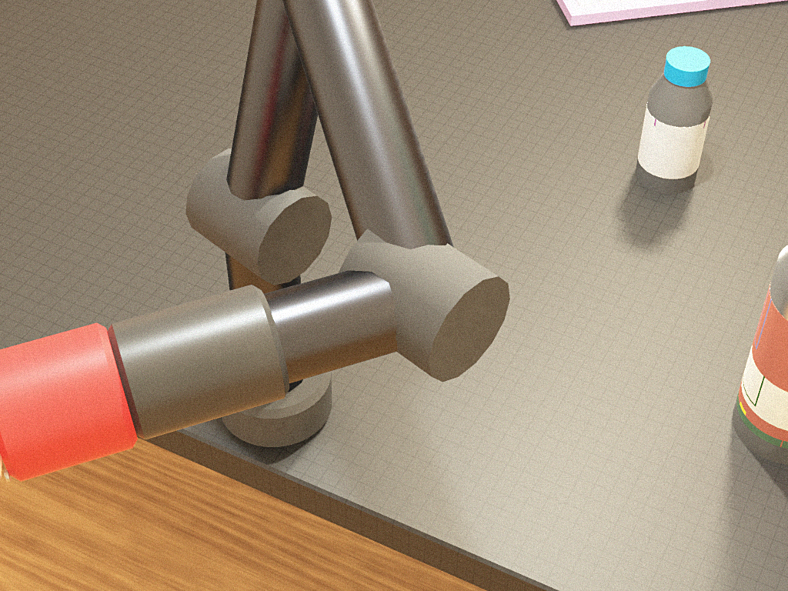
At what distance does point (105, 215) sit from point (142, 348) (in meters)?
0.431

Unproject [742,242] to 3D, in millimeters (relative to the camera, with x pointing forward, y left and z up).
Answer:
(932, -250, 38)

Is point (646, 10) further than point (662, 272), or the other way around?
point (646, 10)

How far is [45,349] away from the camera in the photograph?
53.8cm

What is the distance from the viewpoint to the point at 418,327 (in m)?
0.558

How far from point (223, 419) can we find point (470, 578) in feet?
0.591

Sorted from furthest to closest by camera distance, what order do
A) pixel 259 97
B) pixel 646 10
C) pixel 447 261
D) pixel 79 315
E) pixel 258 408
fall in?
pixel 646 10, pixel 79 315, pixel 258 408, pixel 259 97, pixel 447 261

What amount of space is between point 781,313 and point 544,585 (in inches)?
7.93

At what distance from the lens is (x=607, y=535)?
2.471 feet

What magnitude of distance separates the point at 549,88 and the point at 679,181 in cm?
15.7

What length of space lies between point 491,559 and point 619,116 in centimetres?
43.3

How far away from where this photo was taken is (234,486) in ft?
5.029

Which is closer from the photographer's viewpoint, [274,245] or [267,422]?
[274,245]

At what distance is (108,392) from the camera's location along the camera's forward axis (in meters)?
0.531

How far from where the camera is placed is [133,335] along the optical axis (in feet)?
1.782

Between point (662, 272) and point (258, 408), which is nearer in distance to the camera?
point (258, 408)

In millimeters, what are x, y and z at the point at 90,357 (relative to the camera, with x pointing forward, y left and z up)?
(534, 125, -25)

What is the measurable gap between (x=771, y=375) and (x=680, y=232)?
8.21 inches

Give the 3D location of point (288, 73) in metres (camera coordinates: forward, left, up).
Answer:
(0.641, 0.052, 0.110)

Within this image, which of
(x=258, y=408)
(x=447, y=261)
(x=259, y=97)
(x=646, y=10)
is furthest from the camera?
(x=646, y=10)

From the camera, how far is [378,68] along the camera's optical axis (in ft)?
1.954

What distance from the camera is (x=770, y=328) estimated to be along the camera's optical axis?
73.7cm

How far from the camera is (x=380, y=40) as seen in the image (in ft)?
1.984
